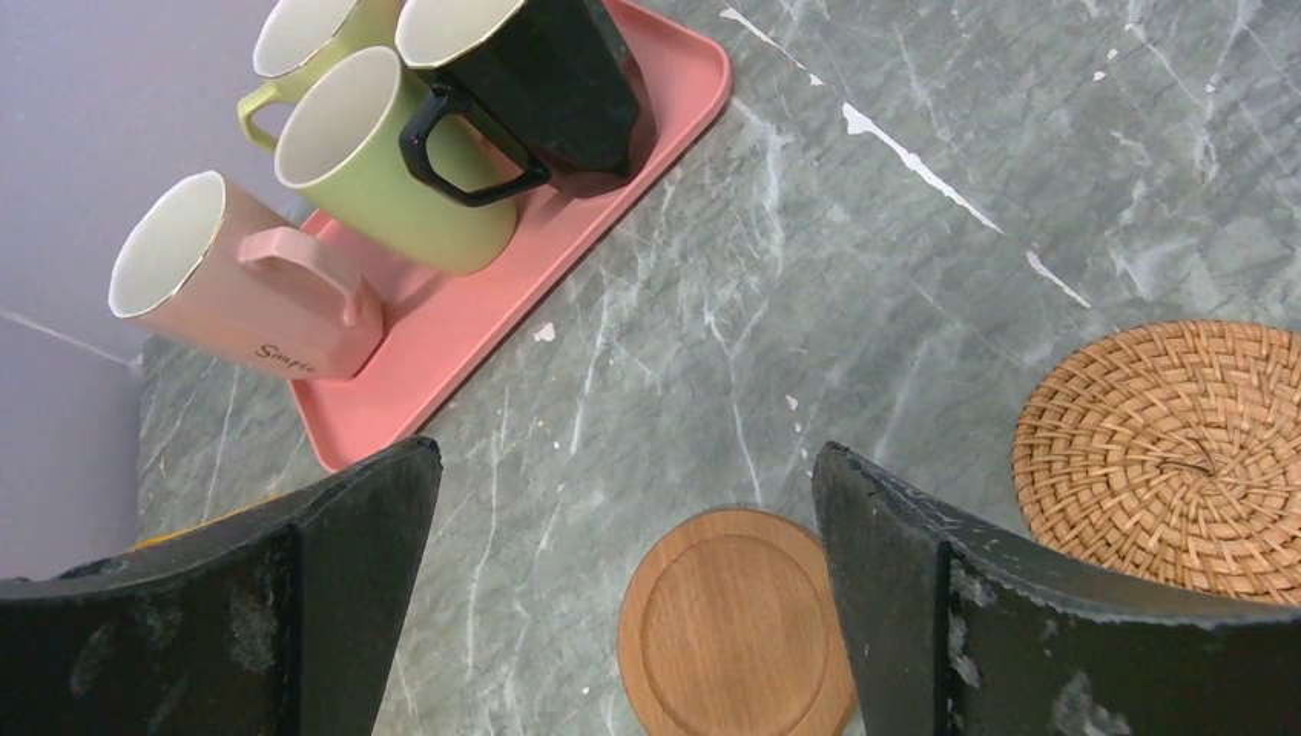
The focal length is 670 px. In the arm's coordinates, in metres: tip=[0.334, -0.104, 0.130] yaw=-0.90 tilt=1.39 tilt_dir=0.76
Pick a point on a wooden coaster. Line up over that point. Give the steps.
Wooden coaster: at (734, 663)
Spot straight below the gripper: (770, 550)
Gap right in the image ≈ -0.017 m
Gap up in the image ≈ -0.036 m
Image right, in the arm's axes = (cos(yaw), sin(yaw)) = (cos(-0.90), sin(-0.90)) = (0.622, -0.783)
Image up, in the arm's axes = (-sin(yaw), cos(yaw)) = (0.783, 0.622)
Move = gap right × image right + gap up × image up = -0.017 × (0.622, -0.783) + (-0.036) × (0.783, 0.622) = (-0.039, -0.009) m
New position = tip + move = (0.334, -0.104) + (-0.039, -0.009) = (0.295, -0.113) m
Length of the move = √((-0.039)² + (-0.009)²) = 0.040 m
Already lined up (within 0.02 m)? 0.040 ≥ 0.02, so no
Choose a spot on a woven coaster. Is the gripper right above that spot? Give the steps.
Woven coaster: at (1159, 428)
Spot straight below the gripper: (770, 550)
Gap right in the image ≈ 0.123 m
Gap up in the image ≈ 0.024 m
Image right, in the arm's axes = (cos(yaw), sin(yaw)) = (cos(-0.90), sin(-0.90)) = (0.622, -0.783)
Image up, in the arm's axes = (-sin(yaw), cos(yaw)) = (0.783, 0.622)
Move = gap right × image right + gap up × image up = 0.123 × (0.622, -0.783) + 0.024 × (0.783, 0.622) = (0.095, -0.081) m
New position = tip + move = (0.334, -0.104) + (0.095, -0.081) = (0.429, -0.185) m
Length of the move = √(0.095² + (-0.081)²) = 0.125 m
Lined up (within 0.02 m)? 0.125 ≥ 0.02, so no
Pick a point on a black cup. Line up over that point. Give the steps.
Black cup: at (543, 85)
Spot straight below the gripper: (770, 550)
Gap right in the image ≈ -0.057 m
Gap up in the image ≈ 0.181 m
Image right, in the arm's axes = (cos(yaw), sin(yaw)) = (cos(-0.90), sin(-0.90)) = (0.622, -0.783)
Image up, in the arm's axes = (-sin(yaw), cos(yaw)) = (0.783, 0.622)
Move = gap right × image right + gap up × image up = -0.057 × (0.622, -0.783) + 0.181 × (0.783, 0.622) = (0.106, 0.157) m
New position = tip + move = (0.334, -0.104) + (0.106, 0.157) = (0.440, 0.053) m
Length of the move = √(0.106² + 0.157²) = 0.189 m
Already lined up (within 0.02 m)? 0.189 ≥ 0.02, so no
